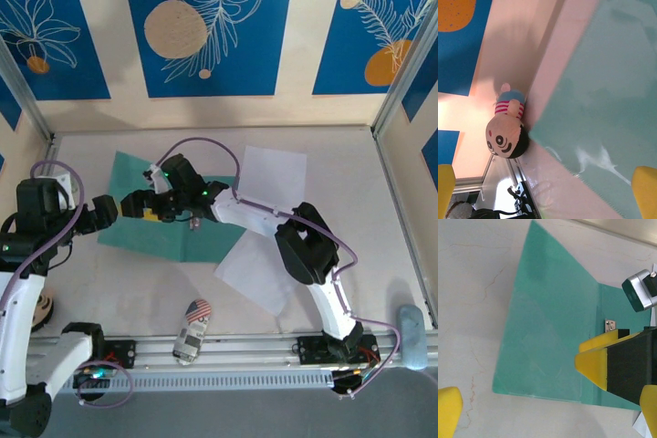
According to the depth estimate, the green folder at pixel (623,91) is 24.4 centimetres from the camera.
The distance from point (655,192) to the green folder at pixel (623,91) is 18.5 centimetres.
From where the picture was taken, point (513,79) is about 51.0 centimetres away.
